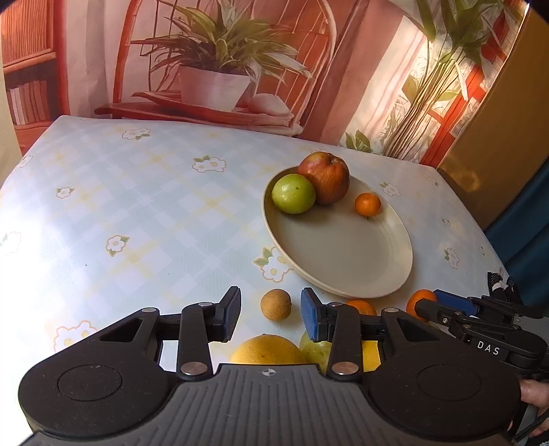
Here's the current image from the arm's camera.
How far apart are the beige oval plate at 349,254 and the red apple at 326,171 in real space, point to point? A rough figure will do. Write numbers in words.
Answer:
Four inches.
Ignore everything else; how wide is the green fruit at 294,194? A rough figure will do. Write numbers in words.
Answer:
Two inches.
